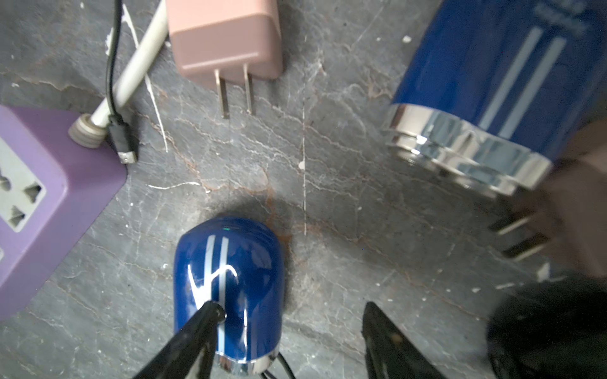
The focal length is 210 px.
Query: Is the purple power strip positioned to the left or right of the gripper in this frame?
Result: Left.
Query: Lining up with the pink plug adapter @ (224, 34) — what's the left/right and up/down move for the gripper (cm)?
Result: 2.6cm left; 10.1cm up.
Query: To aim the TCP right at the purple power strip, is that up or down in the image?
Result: Up.
